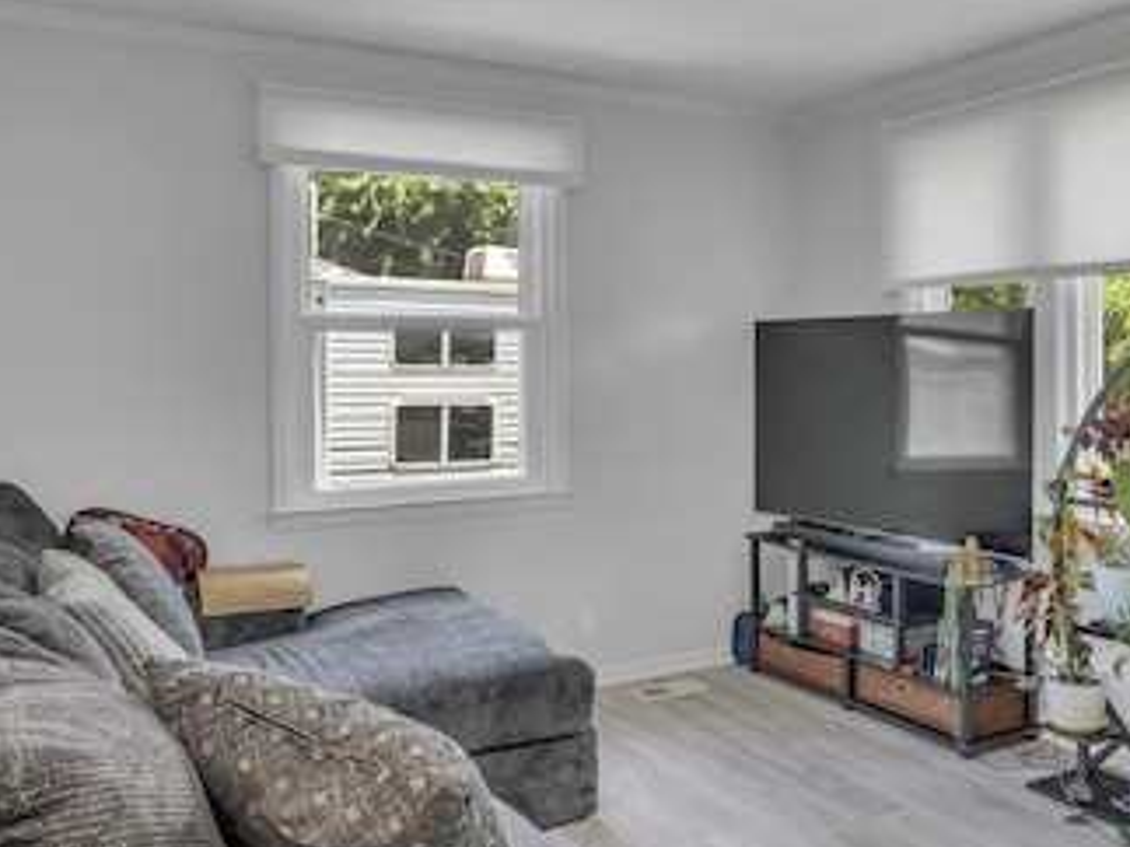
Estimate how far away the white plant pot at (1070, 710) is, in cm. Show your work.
Edge pixels: (1040, 706), (1107, 706)
Actual span ≈ 20.0 cm
Span in pixels = 1107 - 1040 = 67 px
Focal length ≈ 1090 px
Distance from the camera = focal length * actual span / span in pixels = 1090 * 20.0 / 67 = 325.4 cm
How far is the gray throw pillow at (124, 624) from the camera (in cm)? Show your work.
Edge pixels: (45, 550), (163, 663)
Actual span ≈ 31.8 cm
Span in pixels = sqrt((163 - 45)^2 + (663 - 550)^2) = 163 px
Distance from the camera = focal length * actual span / span in pixels = 1090 * 31.8 / 163 = 212.7 cm
